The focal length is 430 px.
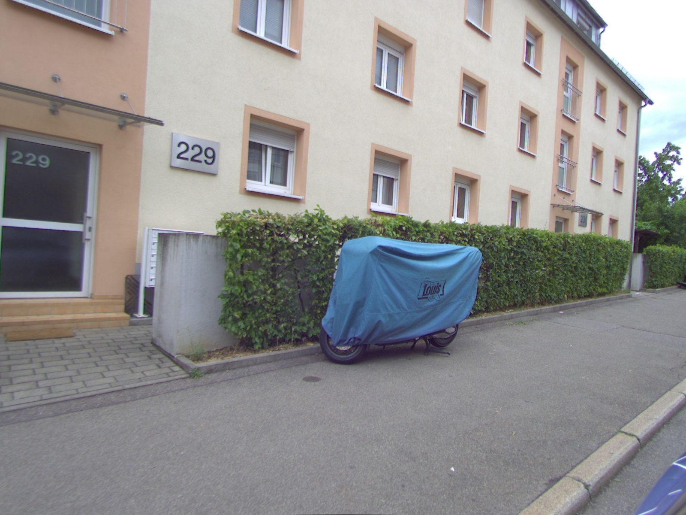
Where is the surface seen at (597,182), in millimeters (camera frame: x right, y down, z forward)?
(10513, -2979, 17487)

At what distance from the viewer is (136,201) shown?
6.25 metres

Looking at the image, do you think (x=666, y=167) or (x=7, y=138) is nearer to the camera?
(x=7, y=138)

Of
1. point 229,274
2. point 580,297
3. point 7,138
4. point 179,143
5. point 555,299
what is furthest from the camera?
point 580,297

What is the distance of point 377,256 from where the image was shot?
176 inches

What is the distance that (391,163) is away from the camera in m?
9.99

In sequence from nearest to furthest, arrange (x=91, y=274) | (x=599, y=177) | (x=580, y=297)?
1. (x=91, y=274)
2. (x=580, y=297)
3. (x=599, y=177)

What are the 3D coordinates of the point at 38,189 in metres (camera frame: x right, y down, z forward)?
(-4.02, -0.86, 5.63)

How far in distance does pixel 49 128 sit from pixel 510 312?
7.69 meters

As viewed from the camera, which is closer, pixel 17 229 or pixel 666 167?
pixel 17 229

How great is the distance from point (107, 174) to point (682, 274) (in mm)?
19522

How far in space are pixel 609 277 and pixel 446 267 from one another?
8.79 meters

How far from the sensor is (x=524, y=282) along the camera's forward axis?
842cm

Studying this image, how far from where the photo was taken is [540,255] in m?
8.58

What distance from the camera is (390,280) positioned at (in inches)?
178

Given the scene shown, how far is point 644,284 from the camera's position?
1454 centimetres

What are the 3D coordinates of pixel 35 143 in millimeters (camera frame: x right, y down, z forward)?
(-4010, -1439, 5564)

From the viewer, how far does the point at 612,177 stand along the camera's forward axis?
1847 cm

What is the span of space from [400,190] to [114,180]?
20.5 ft

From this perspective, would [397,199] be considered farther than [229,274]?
Yes

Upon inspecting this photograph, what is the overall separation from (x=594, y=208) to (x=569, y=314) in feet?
35.9

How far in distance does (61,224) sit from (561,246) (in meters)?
9.40

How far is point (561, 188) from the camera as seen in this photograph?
1530cm
